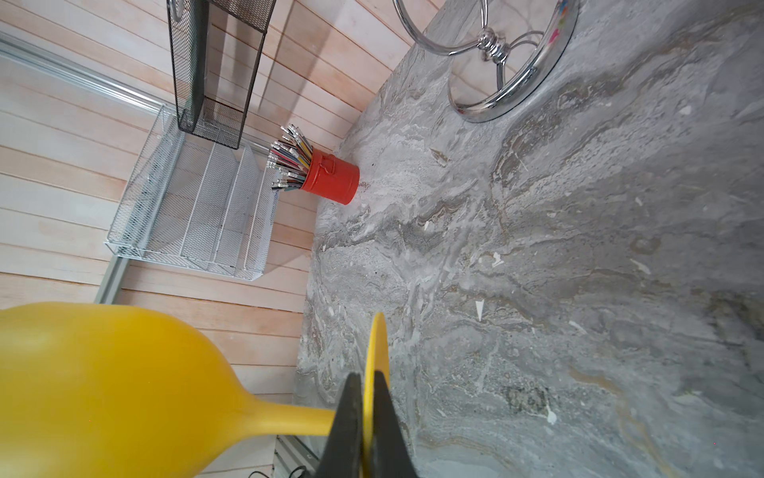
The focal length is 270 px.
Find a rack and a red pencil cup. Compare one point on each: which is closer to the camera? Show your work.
Rack: pixel (197, 204), depth ≈ 63.1 cm
Red pencil cup: pixel (332, 175), depth ≈ 57.2 cm
Comparison: 57.2 < 63.1
Closer: red pencil cup
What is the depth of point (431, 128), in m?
0.41
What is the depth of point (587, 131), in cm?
22.0
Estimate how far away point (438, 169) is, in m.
0.37
